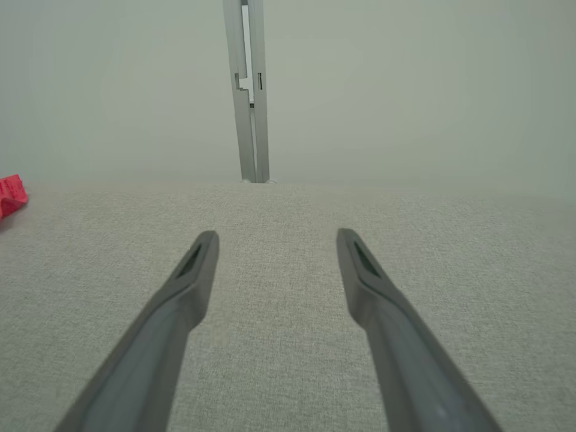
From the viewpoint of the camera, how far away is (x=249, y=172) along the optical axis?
78.3cm

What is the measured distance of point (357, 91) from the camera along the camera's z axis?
65.8 cm

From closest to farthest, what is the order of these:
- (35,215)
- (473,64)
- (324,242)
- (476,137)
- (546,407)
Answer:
(546,407)
(324,242)
(35,215)
(473,64)
(476,137)

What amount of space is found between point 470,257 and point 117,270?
1.140 ft

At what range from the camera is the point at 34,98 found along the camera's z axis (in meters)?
0.733

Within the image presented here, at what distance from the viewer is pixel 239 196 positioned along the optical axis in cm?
42.3

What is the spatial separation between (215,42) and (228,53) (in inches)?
1.41

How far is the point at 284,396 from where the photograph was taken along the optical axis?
0.614ft

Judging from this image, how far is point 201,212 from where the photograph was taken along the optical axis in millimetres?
374

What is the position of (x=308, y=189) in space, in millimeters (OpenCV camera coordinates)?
(30, -40, 449)

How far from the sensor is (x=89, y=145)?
0.789 meters

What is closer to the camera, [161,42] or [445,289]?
[445,289]

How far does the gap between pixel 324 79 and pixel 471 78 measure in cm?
29.8

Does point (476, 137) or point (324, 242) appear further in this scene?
point (476, 137)

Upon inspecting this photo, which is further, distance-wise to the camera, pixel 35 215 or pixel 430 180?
pixel 430 180

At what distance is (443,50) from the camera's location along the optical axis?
23.83 inches

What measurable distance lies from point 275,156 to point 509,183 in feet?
1.848

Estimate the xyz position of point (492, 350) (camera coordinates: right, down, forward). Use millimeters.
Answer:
(145, 96, 217)

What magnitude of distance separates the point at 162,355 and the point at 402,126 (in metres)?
0.724

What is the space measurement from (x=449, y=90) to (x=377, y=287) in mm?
701

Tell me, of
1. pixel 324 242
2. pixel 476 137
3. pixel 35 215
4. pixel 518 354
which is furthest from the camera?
pixel 476 137

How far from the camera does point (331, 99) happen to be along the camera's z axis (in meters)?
0.672

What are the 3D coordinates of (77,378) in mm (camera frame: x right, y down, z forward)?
(-145, 113, 191)
